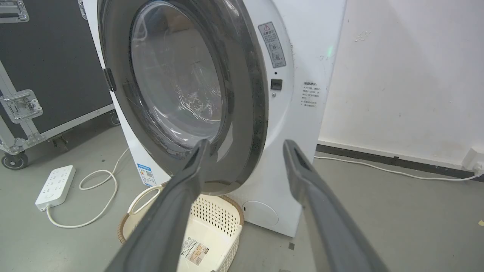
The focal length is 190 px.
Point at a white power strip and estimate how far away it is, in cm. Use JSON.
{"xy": [53, 195], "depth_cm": 72.0}
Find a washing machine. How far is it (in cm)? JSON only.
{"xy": [221, 63], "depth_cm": 25.7}
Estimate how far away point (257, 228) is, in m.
0.618
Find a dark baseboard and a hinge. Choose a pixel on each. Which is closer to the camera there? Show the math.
Dark baseboard: pixel (383, 159), depth: about 86.1 cm
Hinge: pixel (108, 74), depth: about 48.0 cm
Depths: 48.0 < 86.1
Closer: hinge
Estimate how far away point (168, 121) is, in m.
0.534
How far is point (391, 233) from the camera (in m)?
0.587
